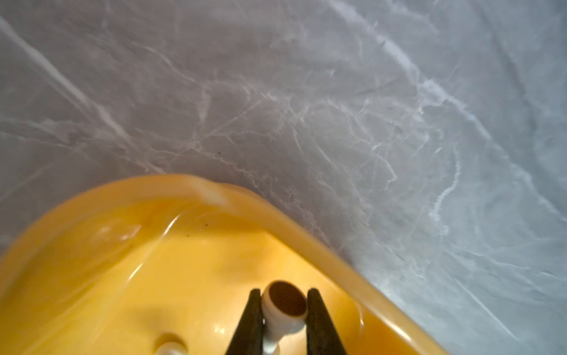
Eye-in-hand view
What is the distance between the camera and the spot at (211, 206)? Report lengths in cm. It's 11.8 centimetres away.
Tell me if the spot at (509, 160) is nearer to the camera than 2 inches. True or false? false
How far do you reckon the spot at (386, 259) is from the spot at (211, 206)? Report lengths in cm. Approximately 10.6 centimetres.
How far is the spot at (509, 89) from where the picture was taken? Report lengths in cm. I'd estimate 12.7 centimetres.
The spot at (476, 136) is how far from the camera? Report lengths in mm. Approximately 129 millimetres.
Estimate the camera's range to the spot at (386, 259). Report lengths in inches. Roughly 5.3 inches from the viewpoint.
